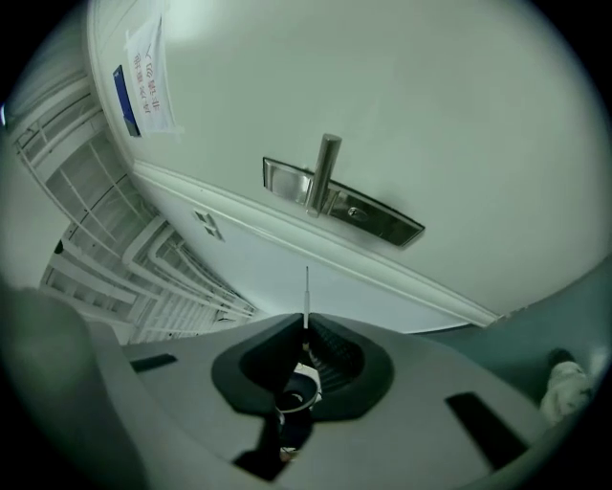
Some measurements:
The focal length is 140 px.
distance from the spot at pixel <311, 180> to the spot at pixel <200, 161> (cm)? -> 31.1 centimetres
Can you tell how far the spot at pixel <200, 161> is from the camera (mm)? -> 298 millimetres
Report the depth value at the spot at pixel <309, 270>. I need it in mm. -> 563 millimetres
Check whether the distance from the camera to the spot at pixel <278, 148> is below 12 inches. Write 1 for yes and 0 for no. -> 1
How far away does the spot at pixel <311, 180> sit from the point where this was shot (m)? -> 0.241 metres
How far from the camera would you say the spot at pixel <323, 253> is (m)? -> 0.396 metres
